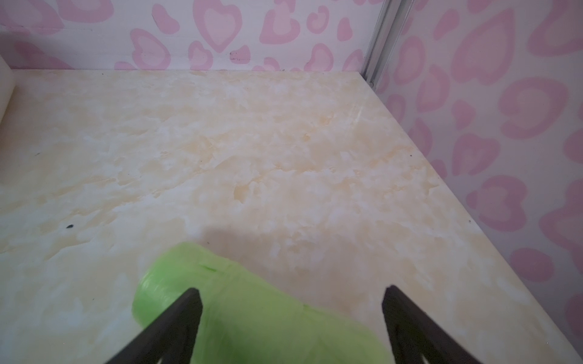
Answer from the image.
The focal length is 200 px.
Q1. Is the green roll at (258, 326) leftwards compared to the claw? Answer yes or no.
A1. yes

